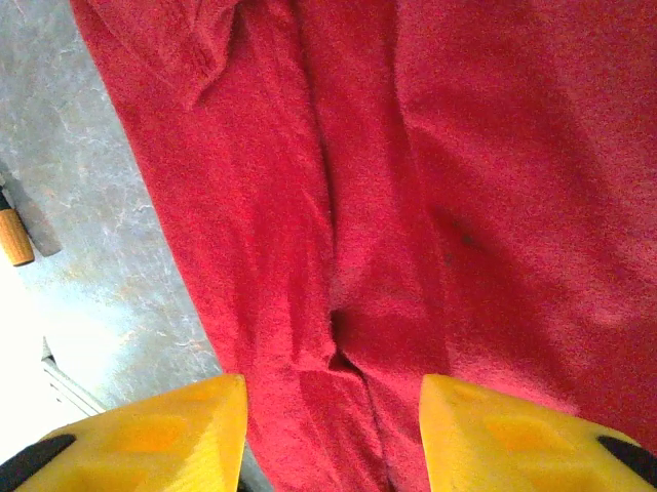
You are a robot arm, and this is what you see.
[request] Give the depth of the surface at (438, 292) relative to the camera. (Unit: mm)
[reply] 144 mm
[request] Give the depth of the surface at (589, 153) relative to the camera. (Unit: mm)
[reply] 100 mm
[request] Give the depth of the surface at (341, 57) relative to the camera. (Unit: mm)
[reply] 128 mm
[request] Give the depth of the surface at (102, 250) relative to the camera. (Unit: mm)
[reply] 305 mm
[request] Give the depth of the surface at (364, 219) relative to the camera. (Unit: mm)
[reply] 148 mm
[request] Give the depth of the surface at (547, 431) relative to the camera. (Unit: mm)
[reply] 67 mm
